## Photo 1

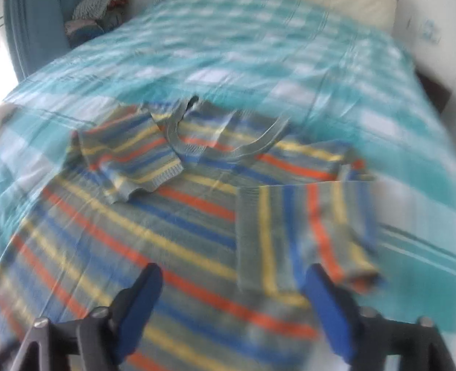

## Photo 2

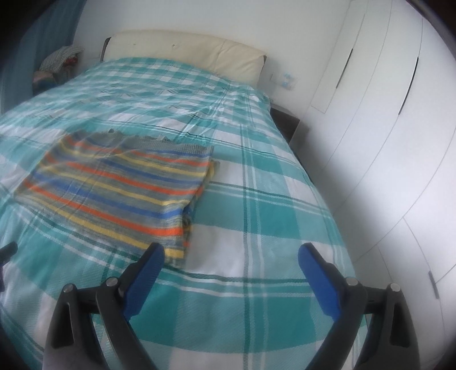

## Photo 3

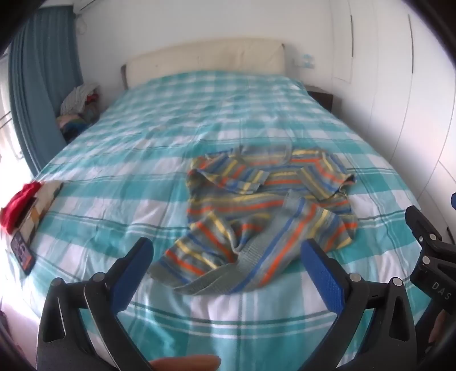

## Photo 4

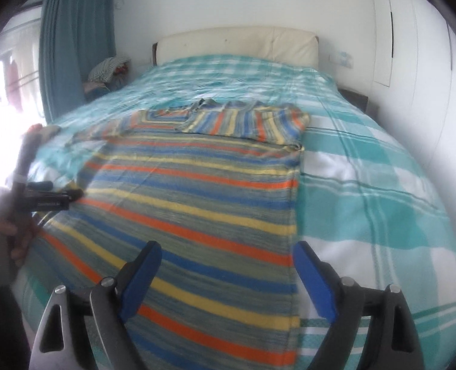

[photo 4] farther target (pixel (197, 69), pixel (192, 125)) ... pixel (197, 69)
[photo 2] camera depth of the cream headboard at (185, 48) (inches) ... 42.0
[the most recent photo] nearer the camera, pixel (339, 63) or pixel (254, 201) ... pixel (254, 201)
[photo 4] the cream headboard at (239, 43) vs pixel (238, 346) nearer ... pixel (238, 346)
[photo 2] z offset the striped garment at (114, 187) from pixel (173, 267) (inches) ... 2.0
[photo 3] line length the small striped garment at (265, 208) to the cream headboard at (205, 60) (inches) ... 60.8
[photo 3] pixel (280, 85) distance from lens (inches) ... 46.1
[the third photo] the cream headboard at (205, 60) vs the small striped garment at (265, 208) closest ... small striped garment
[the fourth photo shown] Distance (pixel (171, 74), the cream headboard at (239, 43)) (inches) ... 25.8
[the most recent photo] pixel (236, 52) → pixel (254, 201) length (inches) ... 65.0
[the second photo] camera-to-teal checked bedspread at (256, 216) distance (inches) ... 11.1
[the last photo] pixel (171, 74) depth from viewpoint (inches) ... 52.5
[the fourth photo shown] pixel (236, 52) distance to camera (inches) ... 52.2
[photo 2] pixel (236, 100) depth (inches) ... 37.7
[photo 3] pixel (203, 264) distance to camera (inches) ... 10.7
